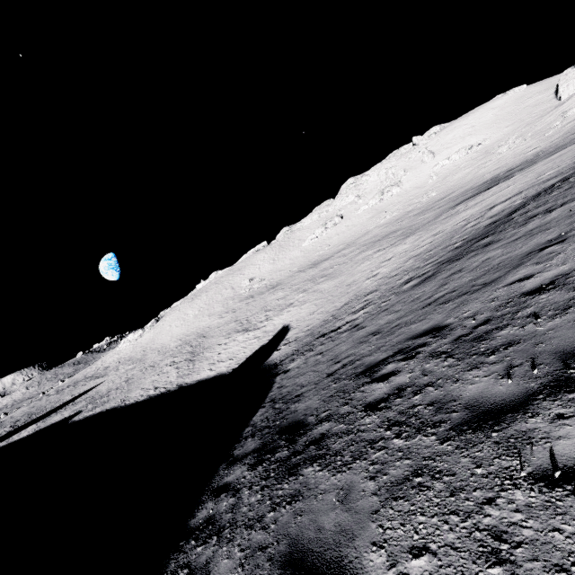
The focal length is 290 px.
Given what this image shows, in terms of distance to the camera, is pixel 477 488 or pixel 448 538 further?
pixel 477 488

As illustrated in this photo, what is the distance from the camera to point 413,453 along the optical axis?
361 cm

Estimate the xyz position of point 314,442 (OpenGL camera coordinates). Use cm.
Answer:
(51, -298, -554)

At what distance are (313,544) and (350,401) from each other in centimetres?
332

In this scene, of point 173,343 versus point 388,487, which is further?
point 173,343

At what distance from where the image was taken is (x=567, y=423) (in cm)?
278

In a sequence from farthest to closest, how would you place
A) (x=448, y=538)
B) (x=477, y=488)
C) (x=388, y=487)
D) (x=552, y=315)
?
(x=552, y=315) → (x=388, y=487) → (x=477, y=488) → (x=448, y=538)

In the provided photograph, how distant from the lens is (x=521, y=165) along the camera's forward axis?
3403cm

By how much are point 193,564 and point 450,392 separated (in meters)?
4.51

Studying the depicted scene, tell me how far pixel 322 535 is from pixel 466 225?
863 inches

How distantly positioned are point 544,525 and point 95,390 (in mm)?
68052

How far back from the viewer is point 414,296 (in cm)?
1259

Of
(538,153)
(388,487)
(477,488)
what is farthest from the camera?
(538,153)

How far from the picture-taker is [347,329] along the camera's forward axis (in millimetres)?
16297

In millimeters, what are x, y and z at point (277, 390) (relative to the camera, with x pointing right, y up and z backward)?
(-471, -4693, -13117)

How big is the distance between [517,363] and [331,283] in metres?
33.9

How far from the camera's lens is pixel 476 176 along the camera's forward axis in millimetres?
47312

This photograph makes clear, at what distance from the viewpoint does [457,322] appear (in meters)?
6.80

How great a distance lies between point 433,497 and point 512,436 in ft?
3.43

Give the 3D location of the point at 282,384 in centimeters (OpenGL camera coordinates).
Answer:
(-24, -461, -1373)

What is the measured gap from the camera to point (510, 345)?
15.1 feet

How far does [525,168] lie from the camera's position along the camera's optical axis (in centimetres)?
2903

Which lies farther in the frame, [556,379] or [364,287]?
[364,287]
